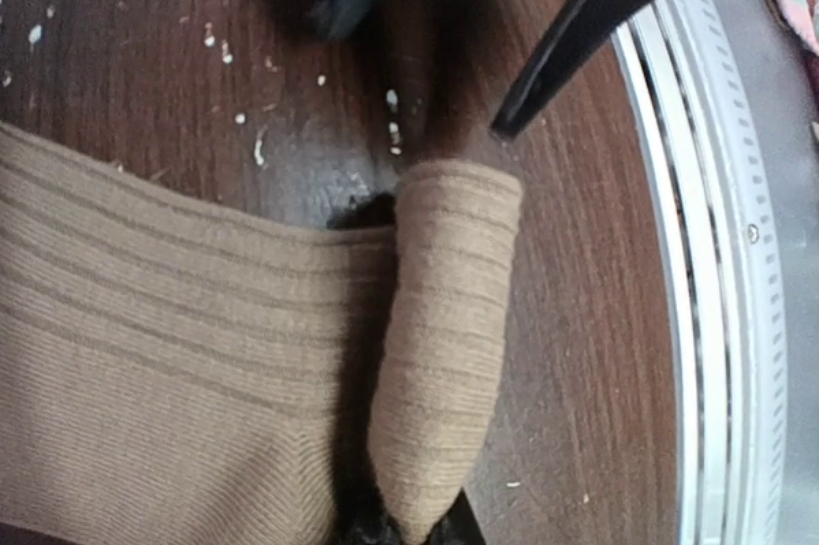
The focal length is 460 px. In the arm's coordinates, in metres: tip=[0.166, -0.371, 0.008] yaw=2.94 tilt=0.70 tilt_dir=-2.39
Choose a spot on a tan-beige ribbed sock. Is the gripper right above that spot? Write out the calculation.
Tan-beige ribbed sock: pixel (171, 350)
Where the gripper would land: (404, 484)
Offset right in the picture ≈ -0.050 m
Offset up in the picture ≈ 0.032 m
Picture right, in the arm's axes = (cos(yaw), sin(yaw)) = (cos(2.94), sin(2.94)) = (-0.980, 0.200)
Picture up, in the arm's axes = (-sin(yaw), cos(yaw)) = (-0.200, -0.980)
Move = offset right × picture right + offset up × picture up = -0.050 × (-0.980, 0.200) + 0.032 × (-0.200, -0.980) = (0.043, -0.041) m
New position = tip + move = (0.166, -0.371) + (0.043, -0.041) = (0.209, -0.412) m
Distance to move = √(0.043² + (-0.041)²) = 0.059 m
Lined up (within 0.02 m)? 0.059 ≥ 0.02, so no
